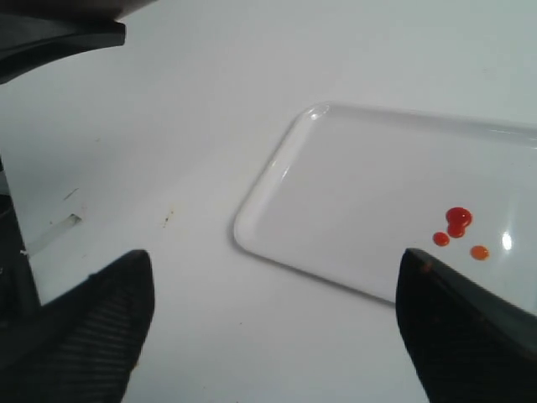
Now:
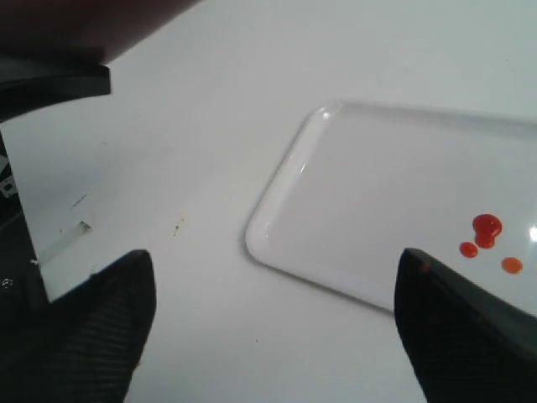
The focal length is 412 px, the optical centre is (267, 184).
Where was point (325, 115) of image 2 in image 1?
[313, 116]
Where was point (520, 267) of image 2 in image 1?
[487, 254]
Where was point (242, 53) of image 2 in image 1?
[232, 57]
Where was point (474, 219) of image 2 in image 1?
[447, 211]
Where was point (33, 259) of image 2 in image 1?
[22, 249]
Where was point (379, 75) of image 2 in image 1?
[362, 81]
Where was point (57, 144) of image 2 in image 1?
[47, 140]
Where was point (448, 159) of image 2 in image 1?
[424, 158]
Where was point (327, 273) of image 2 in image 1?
[311, 261]
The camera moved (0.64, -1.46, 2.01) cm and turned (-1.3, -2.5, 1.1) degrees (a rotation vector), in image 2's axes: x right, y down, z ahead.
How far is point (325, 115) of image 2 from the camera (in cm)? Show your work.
Same point in image 1: (313, 116)
Lens distortion: small
Without the rotation = (313, 116) rotated by (1.3, 2.5, -1.1) degrees = (330, 105)
Shift in y = 105 - 115 = -10 px
Pixels from centre = 105 - 184 = -79 px
Depth = (focal length * move down - pixels from centre * move ahead) / shift = (412 * (-1.46) - (-79) * 2.01) / (-10) = (-601.52 - (-158.79)) / (-10) = -442.73 / (-10) = 44.3 cm
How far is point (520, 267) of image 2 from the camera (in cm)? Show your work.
Same point in image 1: (487, 254)
Lens distortion: small
Without the rotation = (487, 254) rotated by (1.3, 2.5, -1.1) degrees = (511, 242)
Shift in y = 242 - 267 = -25 px
Pixels from centre = 242 - 184 = 58 px
Depth = (focal length * move down - pixels from centre * move ahead) / shift = (412 * (-1.46) - 58 * 2.01) / (-25) = (-601.52 - 116.58) / (-25) = -718.1 / (-25) = 28.7 cm
